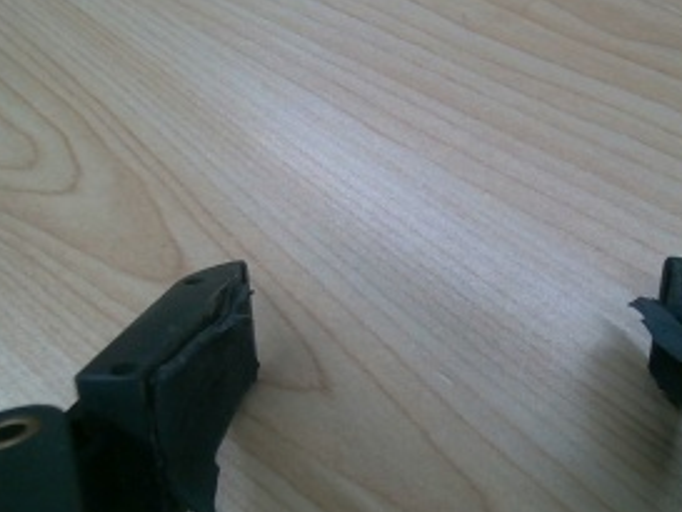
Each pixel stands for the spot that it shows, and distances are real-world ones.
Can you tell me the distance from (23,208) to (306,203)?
0.208 feet

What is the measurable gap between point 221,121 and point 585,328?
9.7 centimetres

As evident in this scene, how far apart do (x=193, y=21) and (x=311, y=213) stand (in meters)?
0.075

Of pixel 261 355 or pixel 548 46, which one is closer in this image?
pixel 261 355

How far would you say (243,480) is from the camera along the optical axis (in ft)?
0.317

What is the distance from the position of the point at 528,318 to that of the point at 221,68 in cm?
10.1

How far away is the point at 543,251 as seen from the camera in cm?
11.1

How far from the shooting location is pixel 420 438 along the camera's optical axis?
97mm

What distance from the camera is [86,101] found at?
0.476 ft

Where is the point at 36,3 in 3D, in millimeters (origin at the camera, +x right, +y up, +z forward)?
(-87, 73, 168)

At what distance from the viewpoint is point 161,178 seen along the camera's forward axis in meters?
0.131

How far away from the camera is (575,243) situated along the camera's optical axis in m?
0.111

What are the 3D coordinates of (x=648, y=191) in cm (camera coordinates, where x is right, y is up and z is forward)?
(7.0, 1.5, 11.5)

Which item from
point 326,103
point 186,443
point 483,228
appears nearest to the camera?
point 186,443

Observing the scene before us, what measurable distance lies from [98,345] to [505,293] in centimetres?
8.1

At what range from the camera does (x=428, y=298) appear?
0.109 metres

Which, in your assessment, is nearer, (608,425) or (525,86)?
(608,425)

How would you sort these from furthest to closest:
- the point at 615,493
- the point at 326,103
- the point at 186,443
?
the point at 326,103
the point at 615,493
the point at 186,443

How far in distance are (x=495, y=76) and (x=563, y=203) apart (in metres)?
0.041

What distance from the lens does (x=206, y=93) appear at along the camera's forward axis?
5.61 inches

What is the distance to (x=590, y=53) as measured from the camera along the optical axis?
0.137m

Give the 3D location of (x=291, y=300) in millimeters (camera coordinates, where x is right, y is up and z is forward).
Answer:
(-10, -9, 112)

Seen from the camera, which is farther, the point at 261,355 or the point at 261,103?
the point at 261,103
